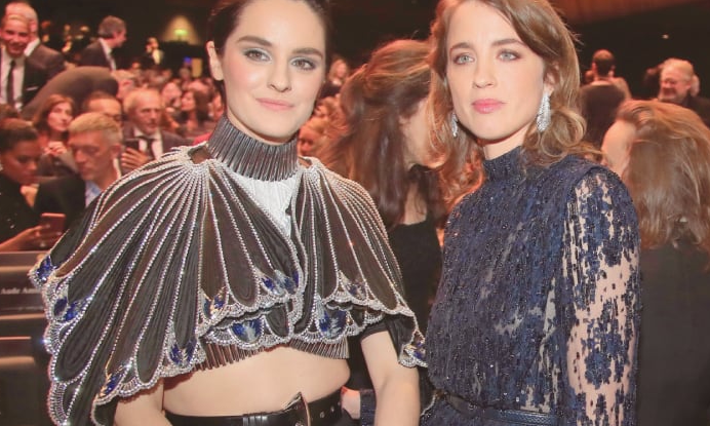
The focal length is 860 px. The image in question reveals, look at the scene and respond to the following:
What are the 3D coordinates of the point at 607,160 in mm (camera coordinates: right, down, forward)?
(761, -157, 2576)

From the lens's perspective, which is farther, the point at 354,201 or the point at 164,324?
the point at 354,201

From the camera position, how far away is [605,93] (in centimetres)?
522

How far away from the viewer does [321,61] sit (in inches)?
67.8

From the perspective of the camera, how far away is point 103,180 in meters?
4.23

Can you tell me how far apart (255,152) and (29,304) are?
66.6 inches

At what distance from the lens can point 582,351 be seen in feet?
4.74

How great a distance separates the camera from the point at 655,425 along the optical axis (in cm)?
224

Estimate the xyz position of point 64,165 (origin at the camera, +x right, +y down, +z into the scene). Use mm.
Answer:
(-1603, -260, 4744)

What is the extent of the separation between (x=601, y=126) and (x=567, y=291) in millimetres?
3850

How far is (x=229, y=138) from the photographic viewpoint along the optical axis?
5.64ft

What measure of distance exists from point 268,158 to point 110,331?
46 cm

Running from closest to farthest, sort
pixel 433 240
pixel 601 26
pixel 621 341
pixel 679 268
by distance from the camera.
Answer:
1. pixel 621 341
2. pixel 679 268
3. pixel 433 240
4. pixel 601 26

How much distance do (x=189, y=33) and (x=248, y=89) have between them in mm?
13831

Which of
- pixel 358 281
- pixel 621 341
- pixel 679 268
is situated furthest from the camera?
pixel 679 268

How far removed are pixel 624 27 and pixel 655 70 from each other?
16.3ft

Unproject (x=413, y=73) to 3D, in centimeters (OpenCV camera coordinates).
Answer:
(19, -44, 272)

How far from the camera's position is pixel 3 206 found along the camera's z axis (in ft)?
13.1

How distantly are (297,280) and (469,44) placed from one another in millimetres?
567

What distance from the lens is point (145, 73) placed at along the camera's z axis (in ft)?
32.2

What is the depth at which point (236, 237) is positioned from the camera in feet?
5.38

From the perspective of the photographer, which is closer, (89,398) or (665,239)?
(89,398)

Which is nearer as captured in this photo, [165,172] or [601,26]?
[165,172]
